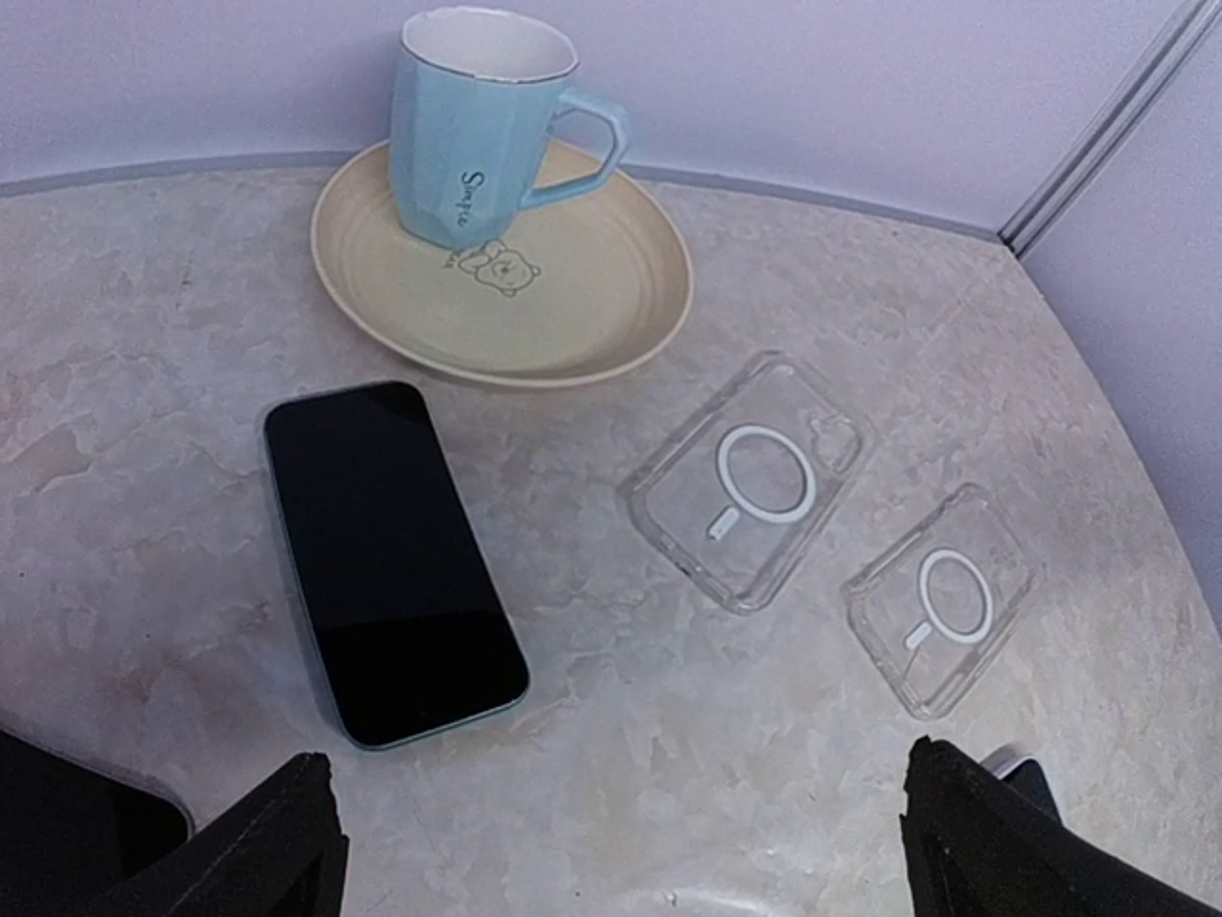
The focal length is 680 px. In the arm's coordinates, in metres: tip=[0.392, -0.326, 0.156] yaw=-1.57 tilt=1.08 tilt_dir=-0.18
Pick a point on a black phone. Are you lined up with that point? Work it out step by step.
Black phone: pixel (413, 635)
Going straight down, the gripper lands at: (486, 829)
Gap right in the image: about -0.032 m
Gap up in the image: about 0.066 m
Image right, in the arm's axes = (cos(yaw), sin(yaw)) = (cos(-1.57), sin(-1.57)) = (0.001, -1.000)
Image up, in the arm's axes = (-sin(yaw), cos(yaw)) = (1.000, 0.001)
Move = gap right * image right + gap up * image up = -0.032 * (0.001, -1.000) + 0.066 * (1.000, 0.001) = (0.066, 0.032) m
New position = tip + move = (0.392, -0.326) + (0.066, 0.032) = (0.458, -0.294) m
Length of the move = sqrt(0.066^2 + 0.032^2) = 0.073 m
Lined up (within 0.02 m)? 0.073 >= 0.02, so no
